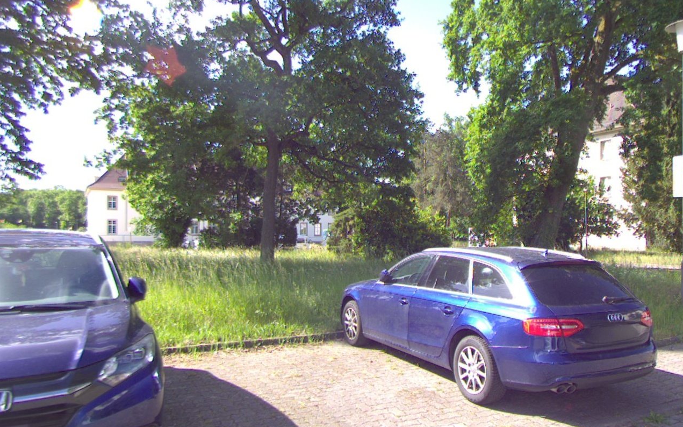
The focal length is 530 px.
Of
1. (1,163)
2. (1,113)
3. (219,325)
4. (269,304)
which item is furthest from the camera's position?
(1,163)

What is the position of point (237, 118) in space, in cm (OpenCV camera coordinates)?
(-341, -301, 1780)

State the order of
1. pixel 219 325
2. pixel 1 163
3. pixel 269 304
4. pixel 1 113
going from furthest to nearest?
pixel 1 163 > pixel 1 113 > pixel 269 304 > pixel 219 325

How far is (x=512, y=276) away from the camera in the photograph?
4771 mm

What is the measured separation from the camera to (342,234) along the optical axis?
32864mm

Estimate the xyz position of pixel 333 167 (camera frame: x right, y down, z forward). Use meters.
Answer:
(-0.37, -2.39, 29.08)

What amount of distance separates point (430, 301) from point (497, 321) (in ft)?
3.20

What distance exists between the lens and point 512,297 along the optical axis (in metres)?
4.74

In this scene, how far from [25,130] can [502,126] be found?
69.1 ft

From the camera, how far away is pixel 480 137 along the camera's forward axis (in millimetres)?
27441

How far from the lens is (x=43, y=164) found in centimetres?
2647

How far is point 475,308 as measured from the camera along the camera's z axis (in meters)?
5.01

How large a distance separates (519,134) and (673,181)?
37.5 ft

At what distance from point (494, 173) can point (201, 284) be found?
50.0 feet

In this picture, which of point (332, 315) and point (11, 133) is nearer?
point (332, 315)

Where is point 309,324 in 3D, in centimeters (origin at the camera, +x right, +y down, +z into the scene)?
(-47, 164, 812)

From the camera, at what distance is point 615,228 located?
43130 millimetres

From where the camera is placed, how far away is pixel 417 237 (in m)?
28.0

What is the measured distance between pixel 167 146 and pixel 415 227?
1377 centimetres

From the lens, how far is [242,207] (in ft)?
158

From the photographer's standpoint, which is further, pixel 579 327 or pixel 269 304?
pixel 269 304

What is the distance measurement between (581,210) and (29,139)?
119 ft

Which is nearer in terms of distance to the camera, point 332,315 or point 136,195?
point 332,315
